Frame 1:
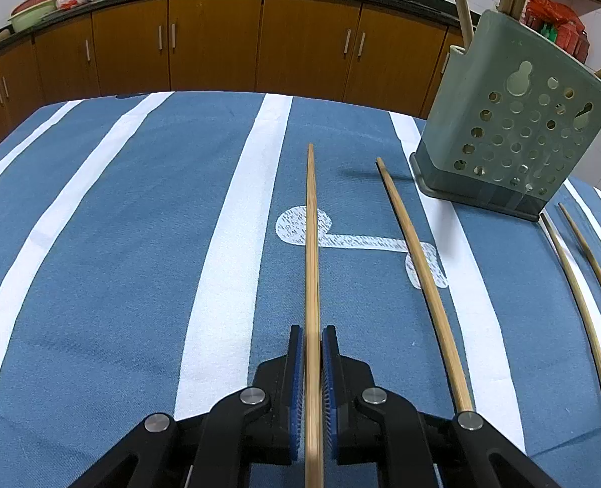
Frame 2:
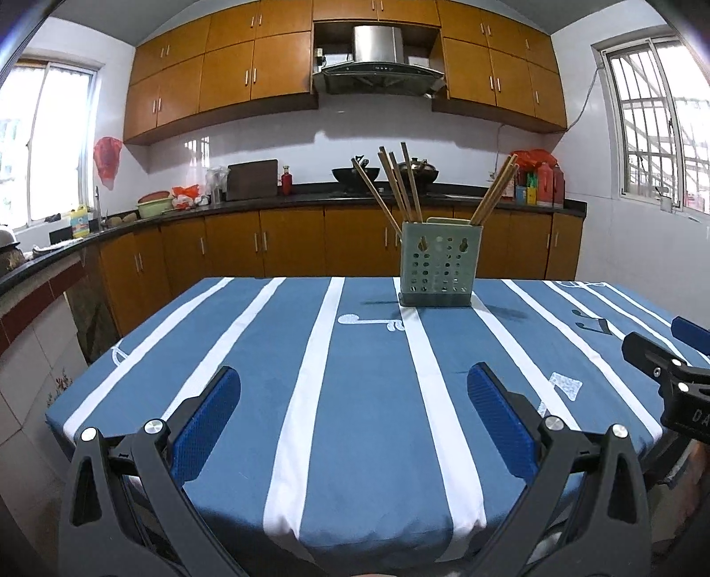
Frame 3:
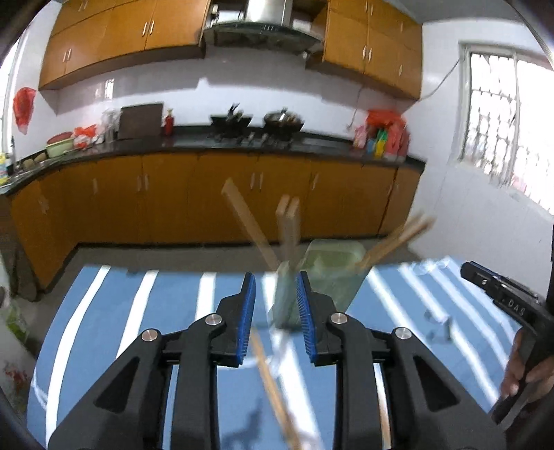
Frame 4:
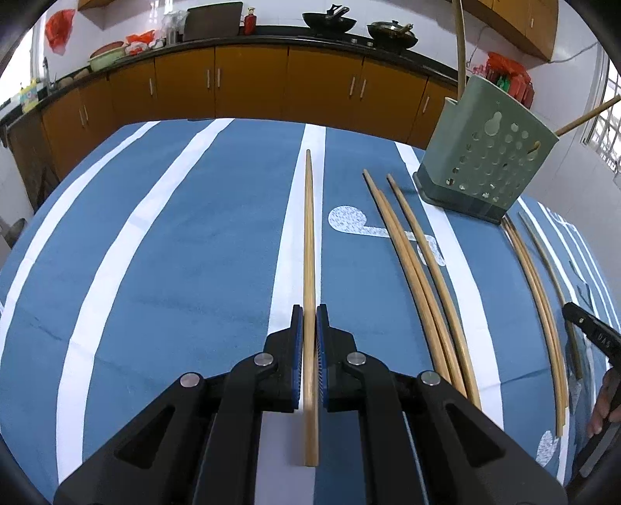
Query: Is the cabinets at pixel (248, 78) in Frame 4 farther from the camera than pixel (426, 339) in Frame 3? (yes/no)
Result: Yes.
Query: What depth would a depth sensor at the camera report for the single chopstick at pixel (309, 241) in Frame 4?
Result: Around 16.5 cm.
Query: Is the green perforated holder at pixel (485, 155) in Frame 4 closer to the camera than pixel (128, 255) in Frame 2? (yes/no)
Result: Yes.
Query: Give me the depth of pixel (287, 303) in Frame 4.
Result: Around 13.6 cm.
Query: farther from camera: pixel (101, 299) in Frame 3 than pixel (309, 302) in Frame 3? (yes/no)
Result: Yes.
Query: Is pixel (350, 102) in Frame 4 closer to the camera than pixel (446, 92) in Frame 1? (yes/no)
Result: No.
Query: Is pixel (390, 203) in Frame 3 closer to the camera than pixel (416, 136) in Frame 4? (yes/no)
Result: No.
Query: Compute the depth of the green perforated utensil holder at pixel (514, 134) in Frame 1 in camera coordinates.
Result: Around 16.7 cm.
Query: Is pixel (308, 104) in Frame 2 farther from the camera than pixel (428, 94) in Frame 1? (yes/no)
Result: Yes.
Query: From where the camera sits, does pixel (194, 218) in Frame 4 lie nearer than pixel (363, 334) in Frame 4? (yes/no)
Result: No.
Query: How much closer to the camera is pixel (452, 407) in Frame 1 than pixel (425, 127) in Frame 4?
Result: 107.6 cm.
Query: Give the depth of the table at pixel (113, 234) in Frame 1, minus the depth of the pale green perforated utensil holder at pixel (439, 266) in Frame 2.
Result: -28.1 cm.
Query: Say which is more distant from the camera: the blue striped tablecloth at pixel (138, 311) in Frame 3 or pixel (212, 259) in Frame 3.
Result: Pixel (212, 259) in Frame 3.
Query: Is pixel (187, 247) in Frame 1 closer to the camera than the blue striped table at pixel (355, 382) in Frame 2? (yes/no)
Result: Yes.
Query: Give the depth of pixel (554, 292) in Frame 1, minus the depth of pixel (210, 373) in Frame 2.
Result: -11.6 cm.
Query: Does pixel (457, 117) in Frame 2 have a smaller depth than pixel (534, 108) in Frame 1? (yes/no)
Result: No.
